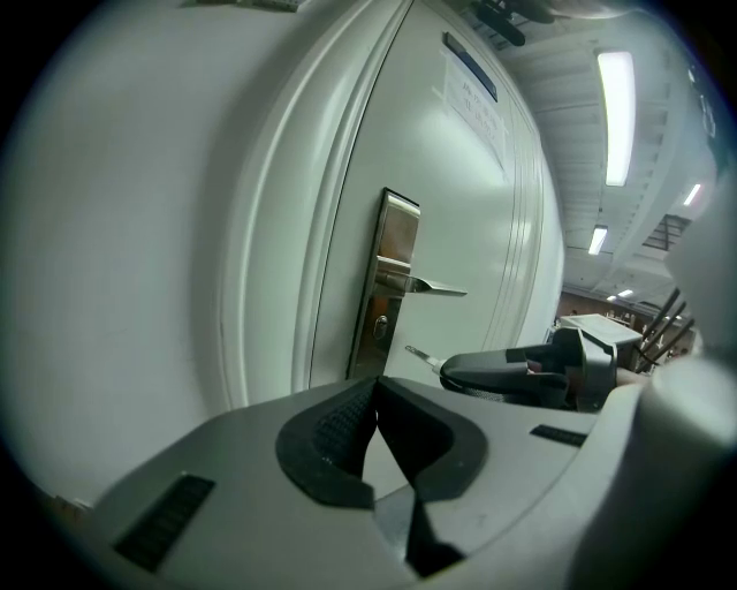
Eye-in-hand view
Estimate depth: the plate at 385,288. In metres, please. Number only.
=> 0.249
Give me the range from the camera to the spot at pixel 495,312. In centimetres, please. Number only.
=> 51.9
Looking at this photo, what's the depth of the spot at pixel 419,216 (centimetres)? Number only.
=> 26.6
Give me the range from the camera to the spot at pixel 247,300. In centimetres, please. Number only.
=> 15.2
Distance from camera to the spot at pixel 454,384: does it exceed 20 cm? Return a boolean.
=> False
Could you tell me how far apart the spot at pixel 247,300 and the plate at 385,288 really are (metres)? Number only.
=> 0.174
